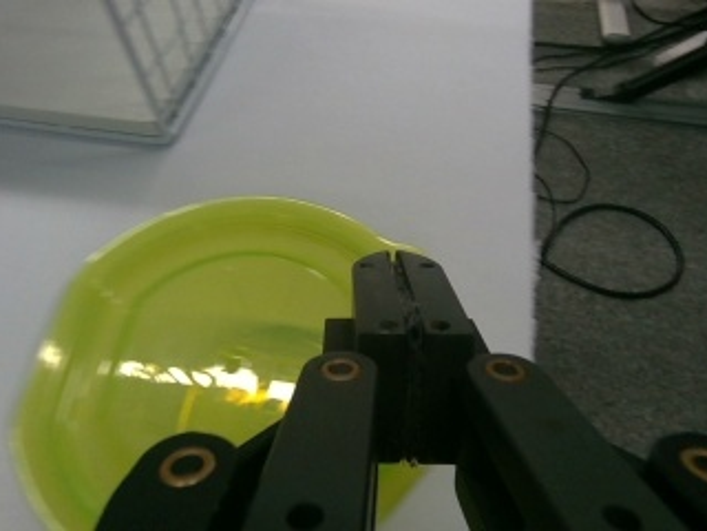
Is it the case that the spot at pixel (418, 47) lies farther from the camera than the spot at pixel (655, 251)? (yes/no)
=> no
The spot at pixel (49, 23) vs the spot at pixel (78, 113), which is nearer the lens?
=> the spot at pixel (78, 113)
What's the camera-distance offset of the spot at pixel (670, 293) beyond the spot at pixel (442, 381)?
=> 83.5cm
I need the actual distance from the spot at pixel (584, 155) to the spot at pixel (49, 23), not the on-screen one.
=> 108.2cm
